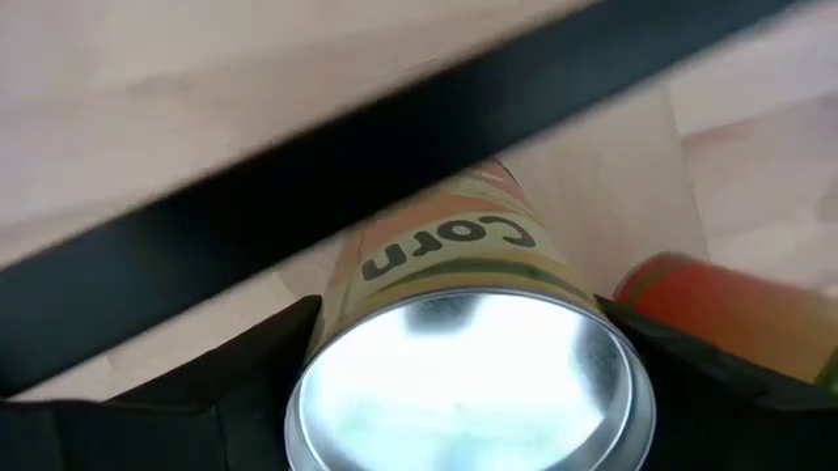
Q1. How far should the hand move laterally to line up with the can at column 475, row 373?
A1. right by 0.1 centimetres

